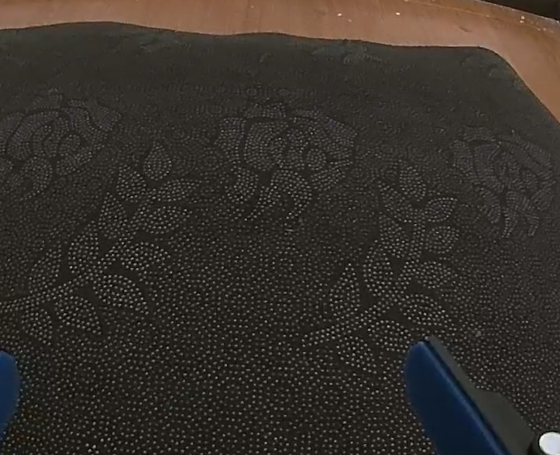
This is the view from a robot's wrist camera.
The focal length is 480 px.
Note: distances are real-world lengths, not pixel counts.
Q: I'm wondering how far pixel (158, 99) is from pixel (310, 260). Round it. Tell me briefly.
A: Straight line: 0.16 m.
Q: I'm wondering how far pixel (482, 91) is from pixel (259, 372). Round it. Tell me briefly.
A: Straight line: 0.30 m.
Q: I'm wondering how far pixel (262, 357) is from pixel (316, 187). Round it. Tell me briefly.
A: Straight line: 0.11 m.
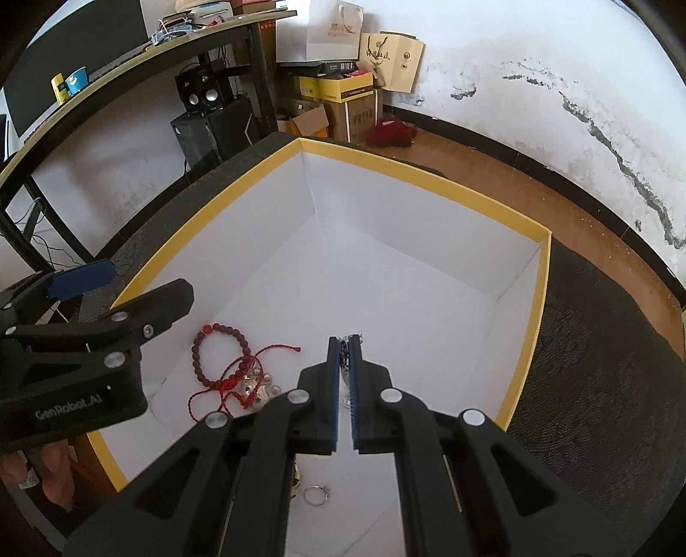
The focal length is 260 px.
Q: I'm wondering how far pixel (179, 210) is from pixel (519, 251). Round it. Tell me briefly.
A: Straight line: 0.46 m.
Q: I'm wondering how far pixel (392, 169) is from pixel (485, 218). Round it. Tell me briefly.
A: Straight line: 0.08 m.
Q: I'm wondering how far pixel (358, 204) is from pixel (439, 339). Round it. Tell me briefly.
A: Straight line: 0.15 m.
